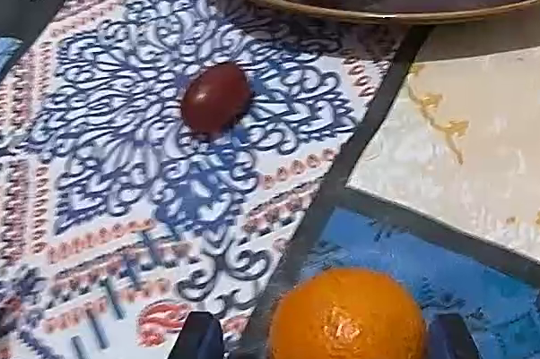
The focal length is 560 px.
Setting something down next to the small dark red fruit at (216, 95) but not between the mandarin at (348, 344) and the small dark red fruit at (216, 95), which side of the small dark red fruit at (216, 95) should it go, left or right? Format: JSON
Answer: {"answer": "left"}
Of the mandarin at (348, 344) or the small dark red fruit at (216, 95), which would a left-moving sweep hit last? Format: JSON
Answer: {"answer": "the small dark red fruit"}
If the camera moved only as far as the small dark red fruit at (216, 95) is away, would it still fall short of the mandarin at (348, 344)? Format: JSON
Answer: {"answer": "no"}
